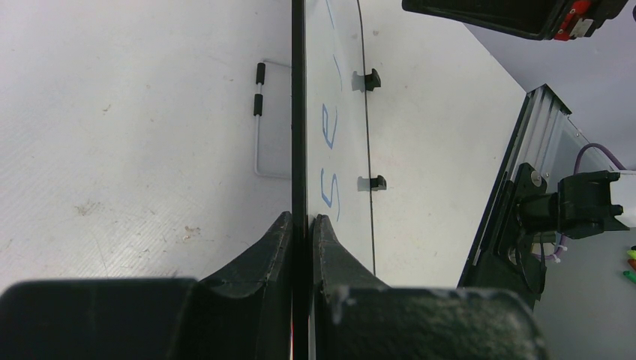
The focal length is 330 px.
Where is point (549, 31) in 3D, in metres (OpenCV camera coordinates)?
(0.124, -0.081, 0.171)

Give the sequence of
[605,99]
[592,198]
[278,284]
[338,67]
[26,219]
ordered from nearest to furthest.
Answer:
[278,284] → [338,67] → [26,219] → [592,198] → [605,99]

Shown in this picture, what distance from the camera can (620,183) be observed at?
41.6cm

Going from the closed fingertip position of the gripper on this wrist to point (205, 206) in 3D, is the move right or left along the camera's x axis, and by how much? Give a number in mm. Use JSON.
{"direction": "left", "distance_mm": 116}

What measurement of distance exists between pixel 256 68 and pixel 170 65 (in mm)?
101

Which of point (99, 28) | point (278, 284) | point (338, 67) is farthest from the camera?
point (99, 28)

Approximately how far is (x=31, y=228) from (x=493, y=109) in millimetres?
683

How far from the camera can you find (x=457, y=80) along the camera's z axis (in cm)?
56.5

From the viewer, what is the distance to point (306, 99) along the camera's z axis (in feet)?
0.461

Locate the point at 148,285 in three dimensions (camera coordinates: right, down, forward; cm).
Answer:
(-1.8, 1.1, 3.4)

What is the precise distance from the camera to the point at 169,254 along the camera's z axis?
32.8 centimetres

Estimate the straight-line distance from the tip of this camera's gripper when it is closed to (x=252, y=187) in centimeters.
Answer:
23.9

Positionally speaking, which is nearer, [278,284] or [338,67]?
[278,284]

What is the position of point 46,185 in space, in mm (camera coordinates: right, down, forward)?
(-250, 1, 297)

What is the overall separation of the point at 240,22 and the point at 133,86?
15.7 centimetres

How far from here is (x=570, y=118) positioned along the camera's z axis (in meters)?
0.701

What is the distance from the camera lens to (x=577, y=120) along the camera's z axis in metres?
0.704

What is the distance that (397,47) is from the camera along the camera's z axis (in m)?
0.520

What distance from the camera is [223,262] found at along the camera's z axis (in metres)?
0.349

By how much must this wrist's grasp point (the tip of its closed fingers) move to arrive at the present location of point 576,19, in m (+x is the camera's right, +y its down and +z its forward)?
(0.137, -0.100, 0.013)

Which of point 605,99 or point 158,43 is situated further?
point 605,99

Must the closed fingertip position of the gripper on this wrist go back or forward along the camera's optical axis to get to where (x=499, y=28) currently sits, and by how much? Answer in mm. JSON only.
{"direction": "forward", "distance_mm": 33}

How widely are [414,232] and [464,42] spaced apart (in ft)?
1.246

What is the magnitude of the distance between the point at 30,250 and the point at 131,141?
0.427 ft

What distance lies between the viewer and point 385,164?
1.524 feet

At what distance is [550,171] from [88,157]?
753 mm

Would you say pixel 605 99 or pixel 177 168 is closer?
pixel 177 168
